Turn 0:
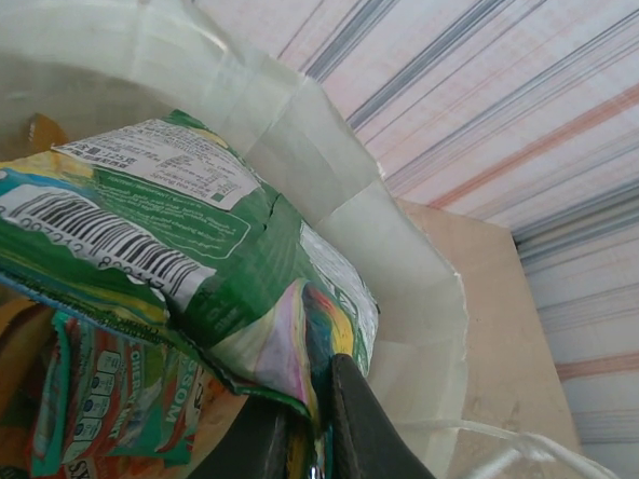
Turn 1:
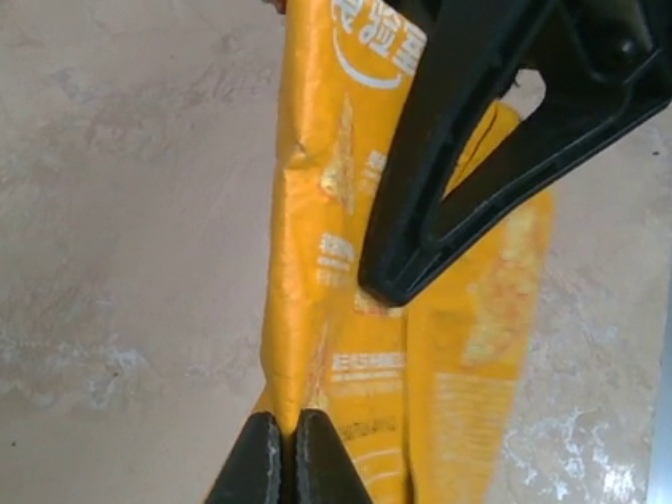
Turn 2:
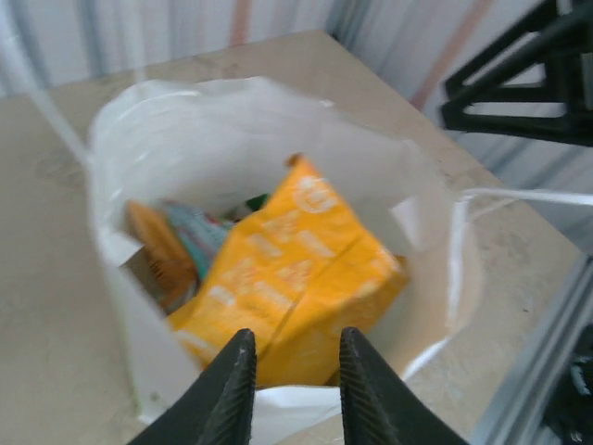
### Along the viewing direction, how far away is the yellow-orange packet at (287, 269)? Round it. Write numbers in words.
eight inches

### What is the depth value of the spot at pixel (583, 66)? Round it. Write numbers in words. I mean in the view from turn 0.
seventeen inches

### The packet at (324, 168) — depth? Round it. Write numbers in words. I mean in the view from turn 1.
four inches

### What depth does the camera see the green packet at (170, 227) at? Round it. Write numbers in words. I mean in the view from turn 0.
three inches

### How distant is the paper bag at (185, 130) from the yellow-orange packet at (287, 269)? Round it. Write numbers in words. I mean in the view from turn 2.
five inches

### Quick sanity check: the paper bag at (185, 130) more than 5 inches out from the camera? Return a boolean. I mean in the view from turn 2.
true

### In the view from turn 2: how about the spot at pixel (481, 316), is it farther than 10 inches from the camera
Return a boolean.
true

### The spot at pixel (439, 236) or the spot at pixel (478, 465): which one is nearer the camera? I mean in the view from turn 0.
the spot at pixel (478, 465)

